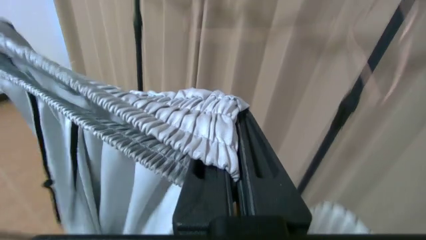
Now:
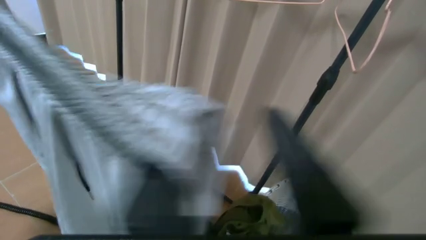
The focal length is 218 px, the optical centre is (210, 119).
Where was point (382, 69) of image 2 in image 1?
[406, 86]
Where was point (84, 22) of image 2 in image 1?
[107, 60]
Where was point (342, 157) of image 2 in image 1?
[373, 178]
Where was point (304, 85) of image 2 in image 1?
[324, 106]
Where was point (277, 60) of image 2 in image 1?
[294, 84]
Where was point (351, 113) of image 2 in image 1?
[377, 132]
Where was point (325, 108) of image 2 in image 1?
[348, 128]
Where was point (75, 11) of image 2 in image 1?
[99, 51]
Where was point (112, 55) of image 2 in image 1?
[133, 88]
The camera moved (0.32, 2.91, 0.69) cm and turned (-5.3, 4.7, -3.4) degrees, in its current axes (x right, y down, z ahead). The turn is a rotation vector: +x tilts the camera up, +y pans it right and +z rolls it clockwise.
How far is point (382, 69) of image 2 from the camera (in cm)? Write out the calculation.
Match in image 1: (406, 86)
Lens distortion: small
Without the rotation = (406, 86) rotated by (5.3, -4.7, 3.4) degrees = (381, 79)
Disparity in y = 79 - 69 = 10 px
Pixels from centre = 79 - 119 = -40 px
Depth = (focal length · move down - pixels from centre · move ahead) / disparity = (218 · 2.91 - (-40) · 0.69) / 10 = (634.38 - (-27.6)) / 10 = 661.98 / 10 = 66.2 cm
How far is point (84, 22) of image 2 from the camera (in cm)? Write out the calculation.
Match in image 1: (107, 60)
Lens distortion: small
Without the rotation = (107, 60) rotated by (5.3, -4.7, 3.4) degrees = (85, 27)
Disparity in y = 27 - 22 = 5 px, too small to triangulate
Depth ≈ 111.7 cm
